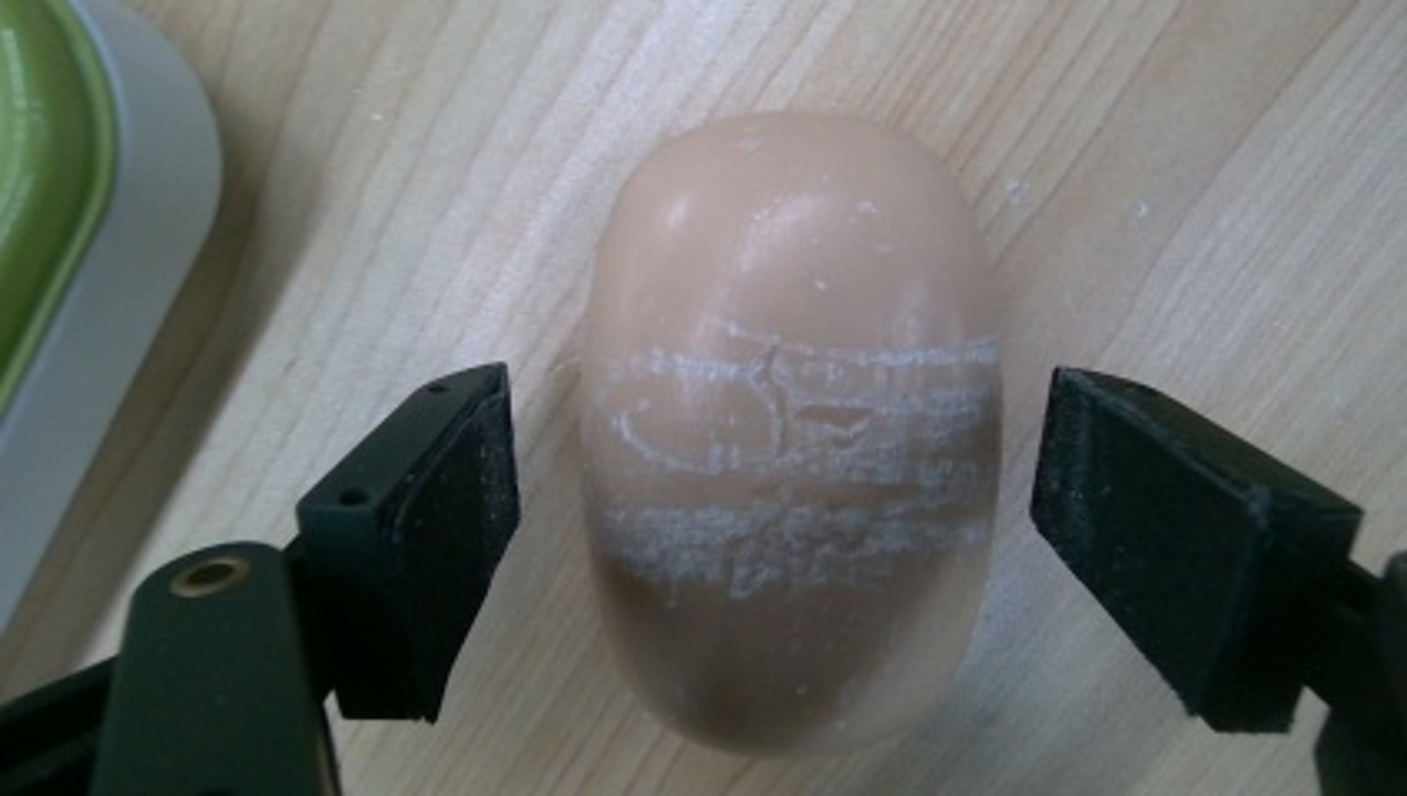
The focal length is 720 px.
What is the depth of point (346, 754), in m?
0.122
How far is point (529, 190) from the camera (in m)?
0.113
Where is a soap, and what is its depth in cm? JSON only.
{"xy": [791, 422], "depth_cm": 7.7}
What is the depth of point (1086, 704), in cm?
12.5
